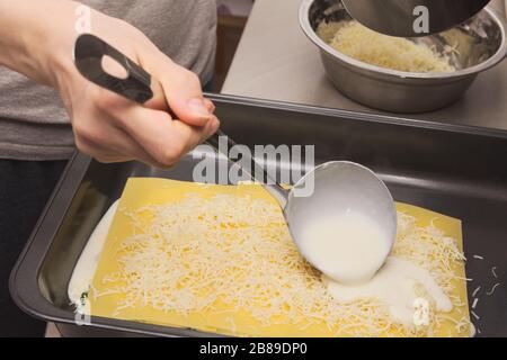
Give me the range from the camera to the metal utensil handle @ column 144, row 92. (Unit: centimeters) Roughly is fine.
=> 70 cm
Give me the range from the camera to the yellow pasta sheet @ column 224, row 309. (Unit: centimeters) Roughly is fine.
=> 84 cm
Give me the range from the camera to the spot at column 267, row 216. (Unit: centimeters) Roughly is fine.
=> 92 cm
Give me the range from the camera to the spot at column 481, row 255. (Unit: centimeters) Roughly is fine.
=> 89 cm
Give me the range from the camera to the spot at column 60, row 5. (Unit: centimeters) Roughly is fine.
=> 77 cm
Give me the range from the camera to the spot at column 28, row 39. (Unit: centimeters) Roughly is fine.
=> 76 cm
